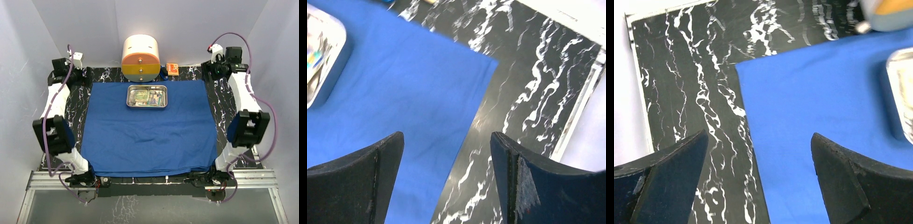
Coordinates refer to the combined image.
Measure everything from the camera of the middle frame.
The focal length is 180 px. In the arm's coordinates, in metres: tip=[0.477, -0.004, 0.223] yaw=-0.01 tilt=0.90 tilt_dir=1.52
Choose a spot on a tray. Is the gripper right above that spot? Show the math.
Tray: at (321, 56)
Where the gripper would land: (444, 124)
Gap right in the image ≈ -0.214 m
Gap up in the image ≈ 0.119 m
Image right, in the arm's axes = (cos(yaw), sin(yaw)) = (cos(-0.01), sin(-0.01)) = (1.000, -0.010)
Image up, in the arm's axes = (-sin(yaw), cos(yaw)) = (0.010, 1.000)
Move = gap right × image right + gap up × image up = -0.214 × (1.000, -0.010) + 0.119 × (0.010, 1.000) = (-0.213, 0.121) m
Goal = tip + move = (0.477, -0.004) + (-0.213, 0.121) = (0.264, 0.117) m
Distance to move = √((-0.213)² + 0.121²) = 0.245 m
Lined up (within 0.02 m)? 0.245 ≥ 0.02, so no
